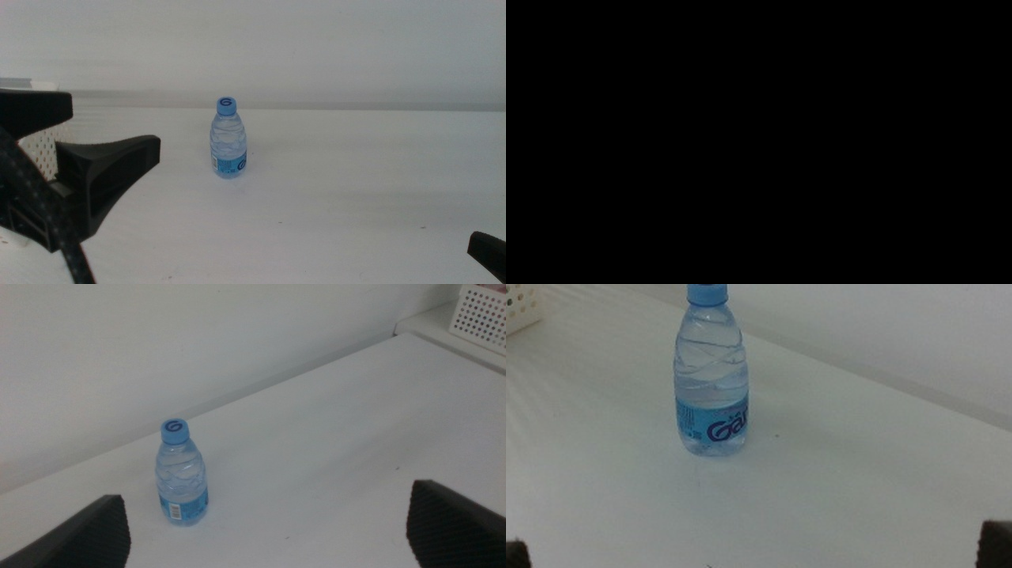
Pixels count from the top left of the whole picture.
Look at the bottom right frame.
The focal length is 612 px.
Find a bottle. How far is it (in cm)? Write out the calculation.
Position in the image: (711, 373)
Edge pixels: (673, 364), (746, 364)
Size in the image = 746 - 673 = 73 px
Physical size ≈ 6.3 cm
Distance = focal length × physical size / size in the image = 612 × 6.3 / 73 = 52.8 cm
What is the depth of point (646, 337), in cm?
73.3
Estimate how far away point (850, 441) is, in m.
0.592
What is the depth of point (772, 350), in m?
0.716
